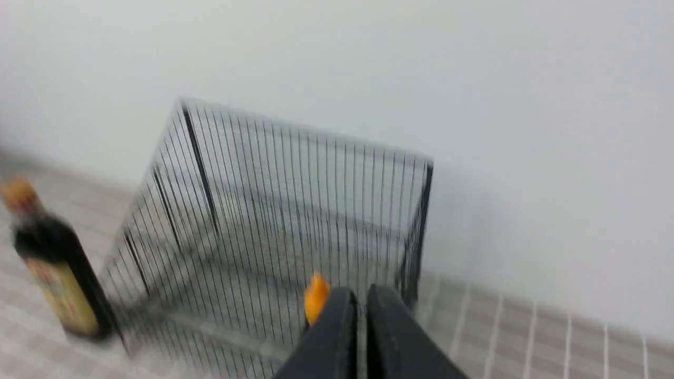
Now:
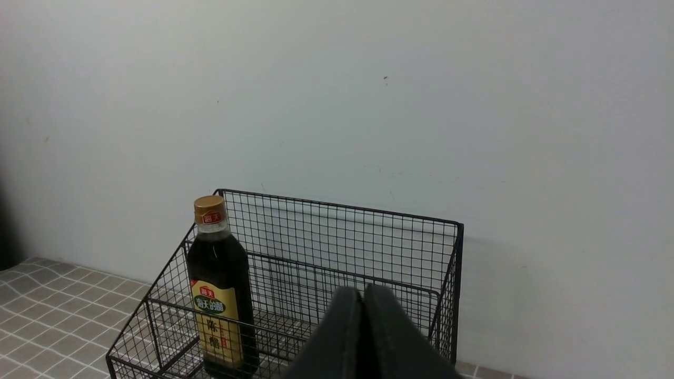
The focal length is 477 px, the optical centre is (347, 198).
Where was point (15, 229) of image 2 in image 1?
out of view
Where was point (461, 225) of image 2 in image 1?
[430, 169]
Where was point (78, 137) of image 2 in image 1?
[24, 41]
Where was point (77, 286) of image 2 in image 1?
[47, 192]
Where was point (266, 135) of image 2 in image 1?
[233, 59]
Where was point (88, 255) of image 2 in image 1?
[53, 159]
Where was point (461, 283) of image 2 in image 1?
[427, 213]
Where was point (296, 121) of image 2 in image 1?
[265, 48]
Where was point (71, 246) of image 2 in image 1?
[33, 149]
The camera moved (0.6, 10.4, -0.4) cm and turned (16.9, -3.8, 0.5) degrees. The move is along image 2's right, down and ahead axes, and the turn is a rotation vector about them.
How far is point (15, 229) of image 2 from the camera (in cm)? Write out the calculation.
Same point in image 1: out of view, so can't triangulate
Depth by eye ≈ 114.8 cm
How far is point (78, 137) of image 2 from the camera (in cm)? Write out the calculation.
Same point in image 1: (24, 41)
Lens distortion: small
Without the rotation = (24, 41) rotated by (-16.9, 3.8, -0.5) degrees = (82, 193)
Shift in y = 193 - 137 = 56 px
Pixels from centre = 193 - 198 = -5 px
Depth = (focal length · move down - pixels from centre · move ahead) / shift = (477 · 10.4 - (-5) · (-0.4)) / 56 = (4960.8 - 2) / 56 = 4958.8 / 56 = 88.5 cm
